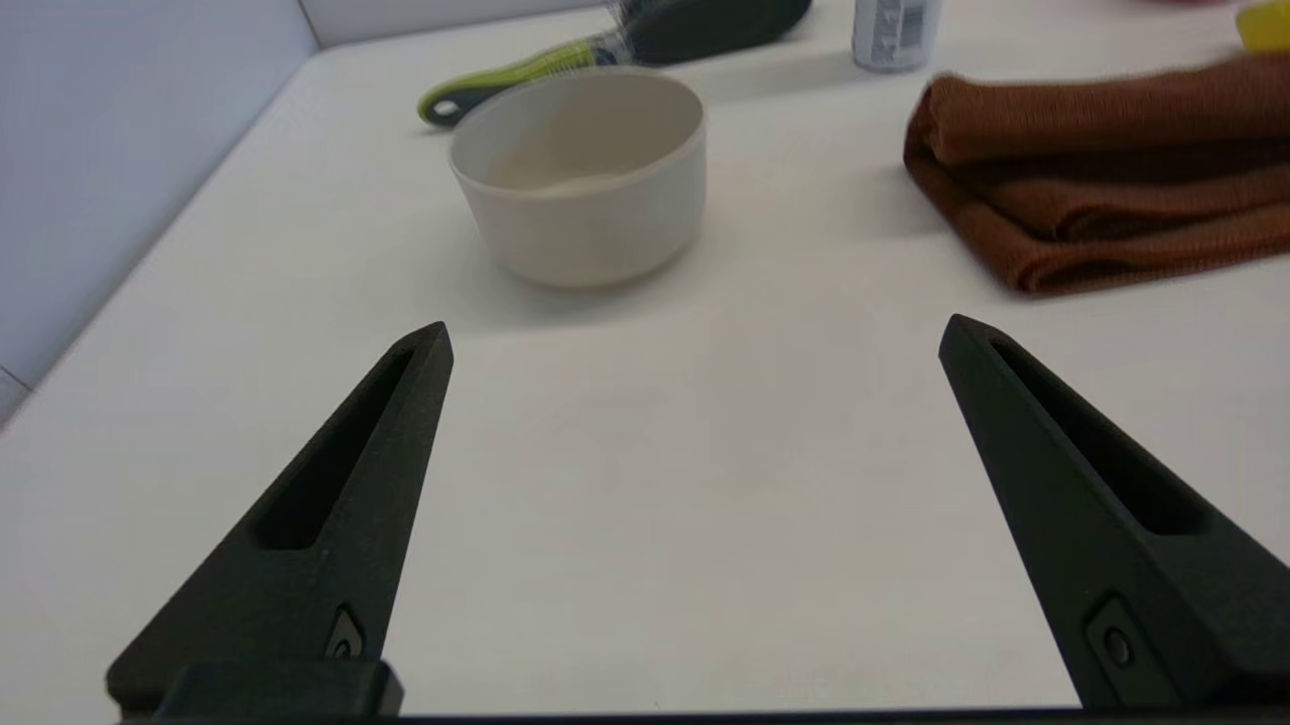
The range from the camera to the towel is 0.27 meters.
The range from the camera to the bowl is 0.35 meters.
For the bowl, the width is 0.10 meters.
